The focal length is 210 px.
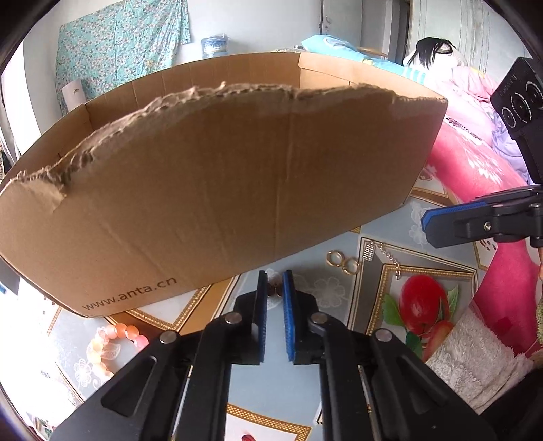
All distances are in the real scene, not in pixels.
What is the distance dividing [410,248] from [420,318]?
6.0 cm

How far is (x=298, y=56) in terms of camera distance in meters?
0.214

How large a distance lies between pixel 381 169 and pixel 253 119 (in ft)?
0.292

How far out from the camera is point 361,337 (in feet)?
0.230

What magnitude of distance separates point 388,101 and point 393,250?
4.42 inches

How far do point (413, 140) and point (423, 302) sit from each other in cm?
11.0

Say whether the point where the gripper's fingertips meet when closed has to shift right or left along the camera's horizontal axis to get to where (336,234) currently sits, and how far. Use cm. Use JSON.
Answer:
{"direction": "right", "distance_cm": 4.8}

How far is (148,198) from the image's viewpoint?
0.212 feet

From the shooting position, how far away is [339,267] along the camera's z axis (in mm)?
135

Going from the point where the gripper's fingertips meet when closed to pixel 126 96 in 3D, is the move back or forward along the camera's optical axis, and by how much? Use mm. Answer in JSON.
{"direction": "forward", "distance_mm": 36}

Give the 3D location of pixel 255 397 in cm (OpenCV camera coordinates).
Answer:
(-0.9, 8.9, 8.4)

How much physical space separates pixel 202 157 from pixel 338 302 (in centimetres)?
11.0

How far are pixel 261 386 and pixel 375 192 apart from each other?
13.8 cm

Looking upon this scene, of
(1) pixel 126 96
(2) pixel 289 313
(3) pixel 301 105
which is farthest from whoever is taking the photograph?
(1) pixel 126 96

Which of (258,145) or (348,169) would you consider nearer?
(258,145)

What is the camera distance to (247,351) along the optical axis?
67 mm

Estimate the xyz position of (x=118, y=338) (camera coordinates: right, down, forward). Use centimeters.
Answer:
(-10.3, 7.3, 9.8)

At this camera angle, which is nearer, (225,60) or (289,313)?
(289,313)

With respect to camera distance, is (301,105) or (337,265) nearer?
(301,105)

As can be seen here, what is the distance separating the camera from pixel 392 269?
13.3 centimetres

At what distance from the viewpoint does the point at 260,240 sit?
0.113 m

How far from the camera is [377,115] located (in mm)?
77

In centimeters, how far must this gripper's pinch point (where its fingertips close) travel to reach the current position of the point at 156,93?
25.1

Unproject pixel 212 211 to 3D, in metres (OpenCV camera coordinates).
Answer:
(-0.024, -0.007, 0.083)

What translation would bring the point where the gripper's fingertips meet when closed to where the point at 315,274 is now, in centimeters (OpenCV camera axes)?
(2.8, -0.5, 0.2)

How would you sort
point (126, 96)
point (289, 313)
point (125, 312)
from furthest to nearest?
point (126, 96)
point (125, 312)
point (289, 313)

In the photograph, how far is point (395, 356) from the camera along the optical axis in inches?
2.04
